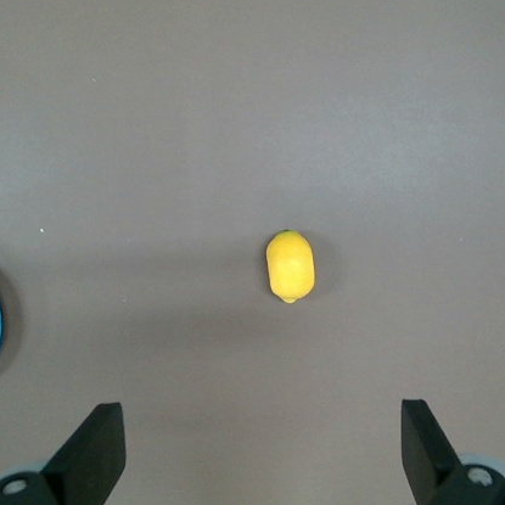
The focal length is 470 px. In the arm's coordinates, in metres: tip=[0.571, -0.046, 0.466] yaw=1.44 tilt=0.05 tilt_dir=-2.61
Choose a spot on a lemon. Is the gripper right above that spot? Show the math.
Lemon: at (289, 253)
Where the gripper would land: (292, 261)
Error right in the picture: about -0.004 m
Error up in the picture: about 0.011 m
Picture right, in the arm's axes = (cos(yaw), sin(yaw)) = (cos(1.44), sin(1.44)) = (0.130, 0.991)
Picture up, in the arm's axes = (-sin(yaw), cos(yaw)) = (-0.991, 0.130)
Move = error right * picture right + error up * picture up = -0.004 * (0.130, 0.991) + 0.011 * (-0.991, 0.130) = (-0.011, -0.003) m
Target = tip + move = (0.571, -0.046) + (-0.011, -0.003) = (0.560, -0.049) m
Distance to move = sqrt((-0.011)^2 + (-0.003)^2) = 0.011 m
Lined up (within 0.02 m)? 0.011 < 0.02, so yes
